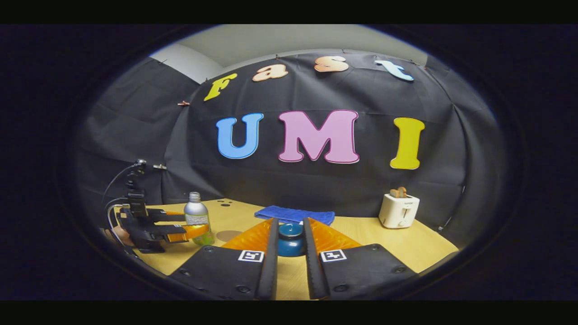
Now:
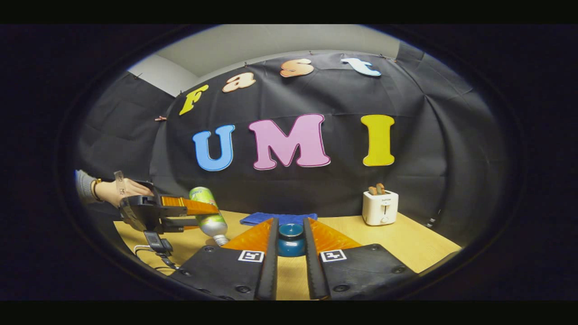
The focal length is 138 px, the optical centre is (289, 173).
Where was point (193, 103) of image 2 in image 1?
[220, 90]
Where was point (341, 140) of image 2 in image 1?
[371, 140]
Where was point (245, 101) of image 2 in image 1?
[277, 92]
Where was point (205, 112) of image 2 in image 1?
[232, 99]
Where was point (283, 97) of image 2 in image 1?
[317, 91]
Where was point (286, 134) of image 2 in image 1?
[317, 128]
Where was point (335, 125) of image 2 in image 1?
[368, 123]
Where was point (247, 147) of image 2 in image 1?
[274, 137]
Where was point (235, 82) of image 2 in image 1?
[267, 72]
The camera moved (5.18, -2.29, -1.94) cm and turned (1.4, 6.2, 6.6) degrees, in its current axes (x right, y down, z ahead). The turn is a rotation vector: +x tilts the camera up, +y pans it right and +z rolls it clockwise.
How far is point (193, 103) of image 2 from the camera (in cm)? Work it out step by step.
Match in image 1: (220, 90)
Lens distortion: too large to triangulate
Estimated depth: about 66.0 cm
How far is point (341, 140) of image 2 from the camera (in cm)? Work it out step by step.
Match in image 1: (371, 140)
Lens distortion: too large to triangulate
Estimated depth: about 54.2 cm
